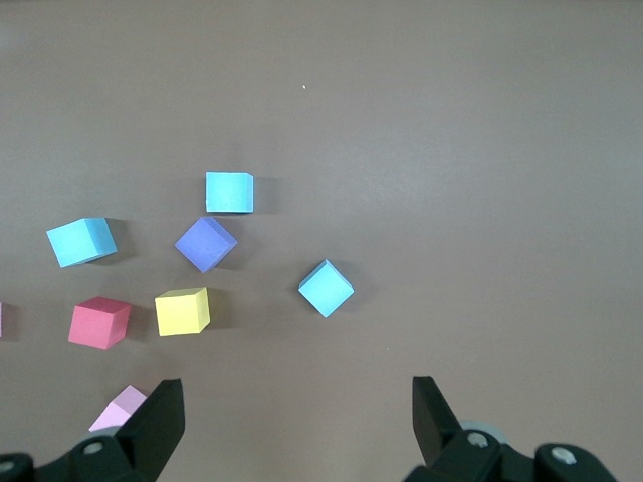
The scene depth at point (241,38) is 61.1 centimetres.
Measured from the camera, point (620,305) is 64.4 centimetres away.
From the lens, point (243,440) is about 66.7 centimetres away.
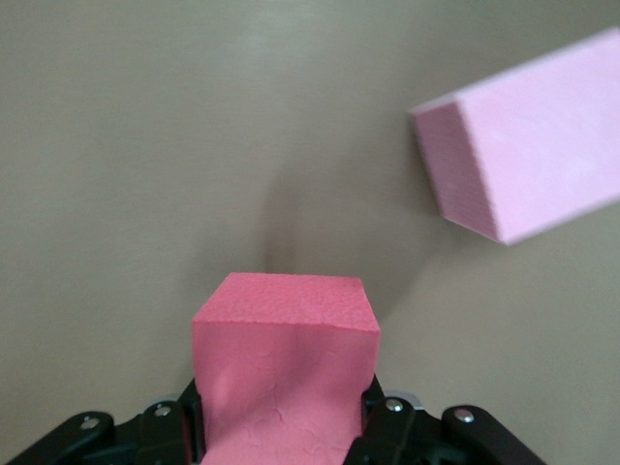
The scene depth at point (81,254) is 19.9 centimetres.
Measured from the camera, point (112,178) is 19.2 centimetres away.
From the lens, point (265,149) is about 19.3 centimetres away.
